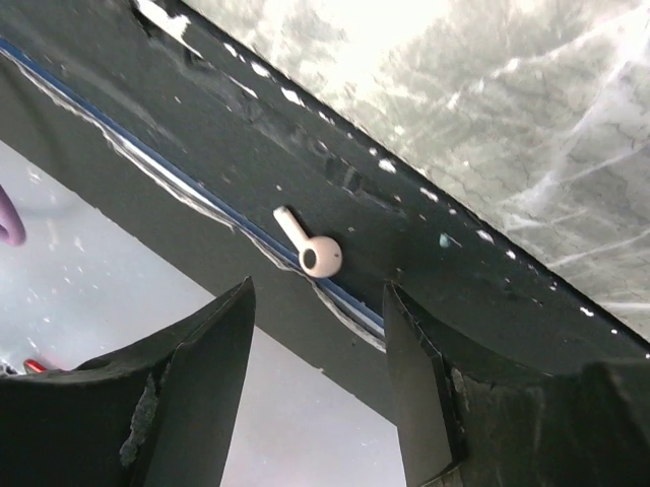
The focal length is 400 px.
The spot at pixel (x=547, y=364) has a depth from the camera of 145mm.
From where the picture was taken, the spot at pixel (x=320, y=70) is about 121mm away.
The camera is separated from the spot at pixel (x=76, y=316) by 290mm.
